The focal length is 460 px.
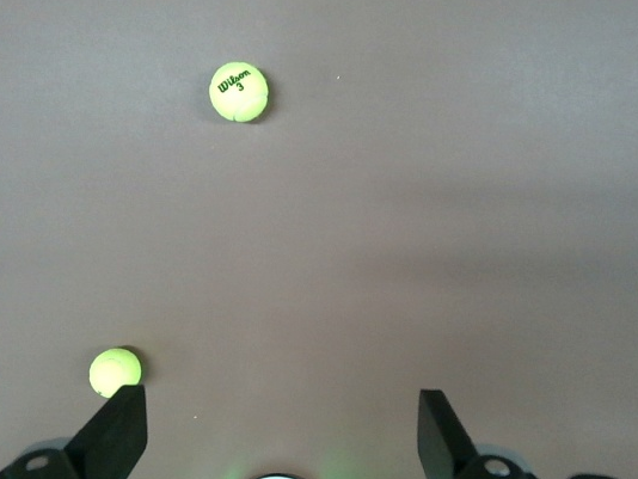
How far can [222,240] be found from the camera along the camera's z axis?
0.628 m

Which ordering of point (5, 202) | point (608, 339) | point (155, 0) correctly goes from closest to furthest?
1. point (155, 0)
2. point (5, 202)
3. point (608, 339)

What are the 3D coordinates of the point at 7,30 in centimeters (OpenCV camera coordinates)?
(-38.3, -25.7, 55.9)

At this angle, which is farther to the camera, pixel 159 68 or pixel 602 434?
pixel 602 434

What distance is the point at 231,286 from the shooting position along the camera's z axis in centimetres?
64.3

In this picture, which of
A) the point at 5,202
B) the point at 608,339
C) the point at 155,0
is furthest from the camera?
the point at 608,339

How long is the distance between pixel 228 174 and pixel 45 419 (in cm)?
47.6

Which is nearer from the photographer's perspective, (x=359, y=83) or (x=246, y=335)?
(x=359, y=83)

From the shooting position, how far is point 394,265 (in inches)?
25.19

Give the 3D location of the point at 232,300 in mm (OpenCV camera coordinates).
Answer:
(-122, 86, 649)

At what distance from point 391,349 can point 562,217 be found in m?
0.296

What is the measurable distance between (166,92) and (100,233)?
21.0cm

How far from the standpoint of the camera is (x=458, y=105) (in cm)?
58.9

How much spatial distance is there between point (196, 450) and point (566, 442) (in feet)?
1.877

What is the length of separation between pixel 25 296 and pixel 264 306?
33.9 centimetres

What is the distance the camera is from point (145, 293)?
2.116 ft

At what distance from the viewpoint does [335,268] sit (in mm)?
639

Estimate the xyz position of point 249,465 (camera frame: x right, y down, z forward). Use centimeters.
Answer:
(-10.9, 35.3, 71.7)

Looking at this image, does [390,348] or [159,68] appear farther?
[390,348]

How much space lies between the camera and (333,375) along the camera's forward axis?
68.0cm

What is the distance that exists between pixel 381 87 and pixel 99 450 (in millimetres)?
542

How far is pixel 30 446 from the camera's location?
27.77 inches

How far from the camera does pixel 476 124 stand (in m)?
0.595
